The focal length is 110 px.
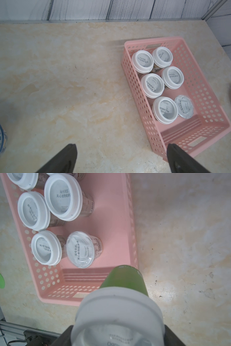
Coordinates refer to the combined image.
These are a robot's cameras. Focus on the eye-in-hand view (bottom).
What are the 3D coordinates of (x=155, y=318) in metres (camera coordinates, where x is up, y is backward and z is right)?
(-0.034, -0.066, 0.024)

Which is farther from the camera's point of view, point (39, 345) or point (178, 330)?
point (39, 345)

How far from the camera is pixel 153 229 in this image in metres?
0.231

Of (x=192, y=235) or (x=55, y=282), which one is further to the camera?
(x=55, y=282)

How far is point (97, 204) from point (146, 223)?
118 millimetres

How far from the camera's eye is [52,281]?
1.015 feet

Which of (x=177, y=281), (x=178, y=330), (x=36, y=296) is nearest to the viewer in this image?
(x=177, y=281)

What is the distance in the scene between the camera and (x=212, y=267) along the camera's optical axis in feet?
0.688

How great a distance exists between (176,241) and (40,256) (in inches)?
11.71

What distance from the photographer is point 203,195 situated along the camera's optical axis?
19.2 cm

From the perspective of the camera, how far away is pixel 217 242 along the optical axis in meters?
0.198

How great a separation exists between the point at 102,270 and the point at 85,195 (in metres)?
0.164

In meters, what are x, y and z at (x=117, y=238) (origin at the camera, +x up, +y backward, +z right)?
(0.045, -0.262, 0.006)

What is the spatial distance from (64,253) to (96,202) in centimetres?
13.3

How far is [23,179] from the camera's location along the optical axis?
0.217 m

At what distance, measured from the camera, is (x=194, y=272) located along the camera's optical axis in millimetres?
223

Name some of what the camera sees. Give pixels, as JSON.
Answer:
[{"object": "yogurt cup", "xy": [118, 312]}]

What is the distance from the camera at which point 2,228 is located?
0.423 metres
